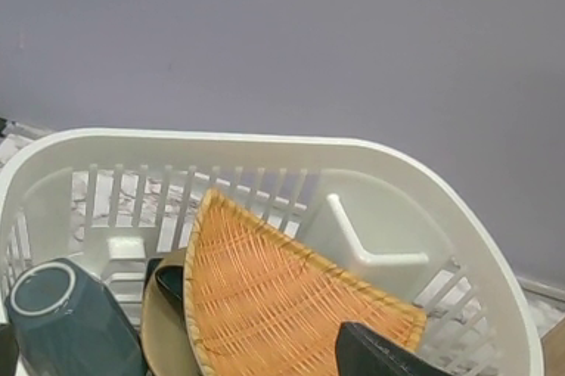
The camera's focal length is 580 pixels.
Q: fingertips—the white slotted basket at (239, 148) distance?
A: About 0.387 meters.
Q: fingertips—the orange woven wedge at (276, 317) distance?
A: About 0.367 meters.
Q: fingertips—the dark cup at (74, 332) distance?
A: About 0.250 meters.
